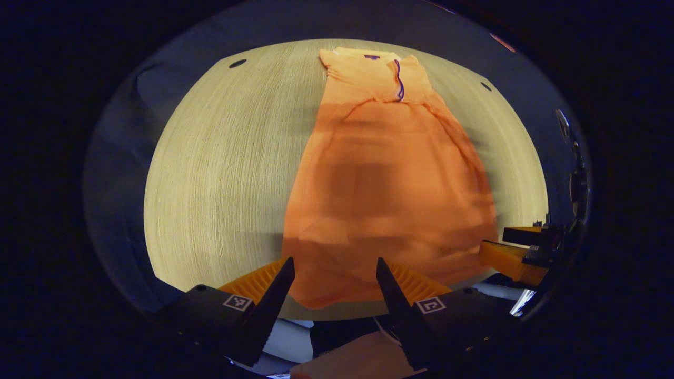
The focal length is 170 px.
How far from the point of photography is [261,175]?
0.207m

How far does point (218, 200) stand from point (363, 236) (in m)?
0.206

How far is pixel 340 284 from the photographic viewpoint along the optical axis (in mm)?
181

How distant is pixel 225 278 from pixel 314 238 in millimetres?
155

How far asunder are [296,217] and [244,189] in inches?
3.33

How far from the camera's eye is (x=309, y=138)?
22.4 centimetres

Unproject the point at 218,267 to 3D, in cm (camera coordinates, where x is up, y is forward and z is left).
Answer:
(-12.1, 17.5, 17.0)

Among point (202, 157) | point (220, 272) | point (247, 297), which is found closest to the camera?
point (247, 297)

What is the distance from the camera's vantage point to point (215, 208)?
19.3cm

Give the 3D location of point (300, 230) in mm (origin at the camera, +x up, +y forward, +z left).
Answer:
(-52, 199, 46)

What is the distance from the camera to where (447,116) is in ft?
0.812

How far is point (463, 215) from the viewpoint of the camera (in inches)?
8.31

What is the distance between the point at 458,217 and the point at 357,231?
16.5 cm

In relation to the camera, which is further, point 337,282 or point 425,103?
point 425,103

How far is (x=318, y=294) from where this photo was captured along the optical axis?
175 mm

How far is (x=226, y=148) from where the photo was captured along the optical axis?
0.213 meters

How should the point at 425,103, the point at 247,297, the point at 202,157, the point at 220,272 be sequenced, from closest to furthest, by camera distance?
1. the point at 247,297
2. the point at 220,272
3. the point at 202,157
4. the point at 425,103

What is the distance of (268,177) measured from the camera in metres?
0.207

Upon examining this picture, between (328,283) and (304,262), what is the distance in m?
0.043

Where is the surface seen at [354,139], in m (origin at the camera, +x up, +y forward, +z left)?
(0.088, 0.230, -0.024)

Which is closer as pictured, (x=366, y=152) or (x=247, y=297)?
(x=247, y=297)

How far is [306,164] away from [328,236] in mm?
108

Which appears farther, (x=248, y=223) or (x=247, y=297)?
(x=248, y=223)
